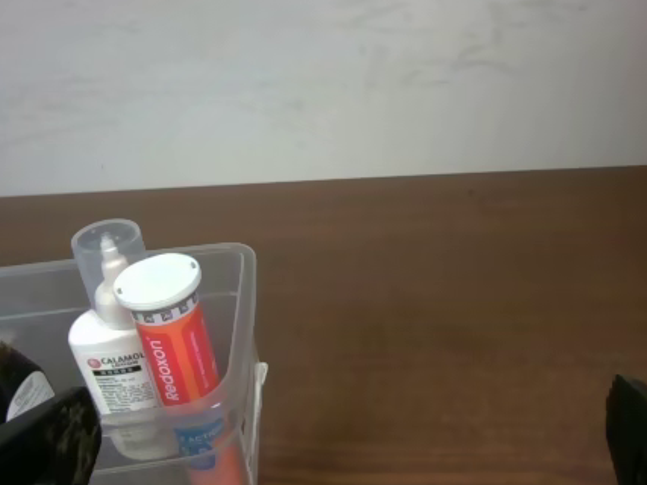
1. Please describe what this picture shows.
The picture shows a translucent plastic bin holding a white Calamol bottle, a Redoxon tube and a dark item with a white label, resting on a brown wooden surface before a pale wall, with black gripper fingers at the edges.
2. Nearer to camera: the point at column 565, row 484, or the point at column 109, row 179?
the point at column 565, row 484
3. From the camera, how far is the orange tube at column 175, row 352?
about 21cm
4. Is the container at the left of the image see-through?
Yes, it is.
